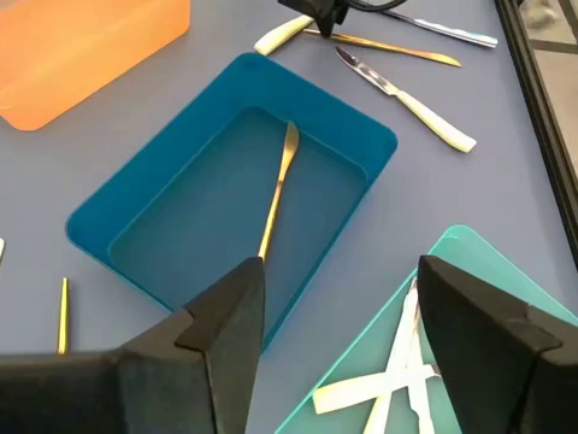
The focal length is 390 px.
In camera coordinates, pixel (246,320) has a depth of 8.1 cm.
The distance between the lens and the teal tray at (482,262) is 36.2 cm.
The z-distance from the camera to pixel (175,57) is 48.2 cm.
